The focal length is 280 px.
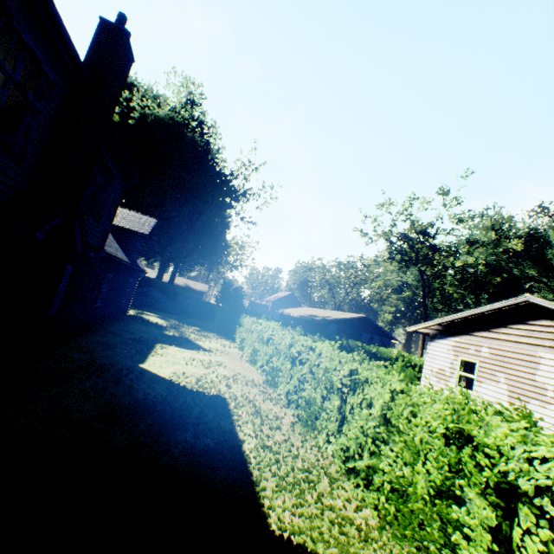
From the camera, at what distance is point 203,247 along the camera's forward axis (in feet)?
179

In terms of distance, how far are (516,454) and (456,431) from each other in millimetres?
935

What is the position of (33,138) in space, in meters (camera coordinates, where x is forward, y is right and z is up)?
(5.79, -5.09, 2.89)

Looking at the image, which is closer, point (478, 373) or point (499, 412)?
point (499, 412)

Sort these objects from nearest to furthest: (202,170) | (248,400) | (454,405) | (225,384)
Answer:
1. (454,405)
2. (248,400)
3. (225,384)
4. (202,170)

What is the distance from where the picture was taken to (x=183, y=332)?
1889 centimetres

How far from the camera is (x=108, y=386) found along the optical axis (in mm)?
7004

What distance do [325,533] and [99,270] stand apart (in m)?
12.4

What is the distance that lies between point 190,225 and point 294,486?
124 feet

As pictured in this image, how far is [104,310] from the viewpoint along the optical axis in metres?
14.5

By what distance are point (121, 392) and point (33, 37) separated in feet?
24.6

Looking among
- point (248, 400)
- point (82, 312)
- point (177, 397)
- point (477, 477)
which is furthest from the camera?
point (82, 312)

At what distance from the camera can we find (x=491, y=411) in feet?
12.1

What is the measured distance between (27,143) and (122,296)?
13226mm

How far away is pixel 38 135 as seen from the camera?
593 cm

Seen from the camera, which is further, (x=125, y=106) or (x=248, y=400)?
(x=125, y=106)

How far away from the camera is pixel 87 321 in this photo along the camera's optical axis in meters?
12.5

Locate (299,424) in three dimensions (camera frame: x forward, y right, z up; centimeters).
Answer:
(785, 63, -418)

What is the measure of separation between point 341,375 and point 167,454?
4.37m

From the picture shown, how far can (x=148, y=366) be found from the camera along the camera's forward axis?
31.4 ft

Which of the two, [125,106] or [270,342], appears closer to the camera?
[270,342]

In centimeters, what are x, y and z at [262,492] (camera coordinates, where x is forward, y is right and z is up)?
(463, -24, -361)

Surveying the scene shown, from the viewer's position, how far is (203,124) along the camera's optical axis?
38.5m
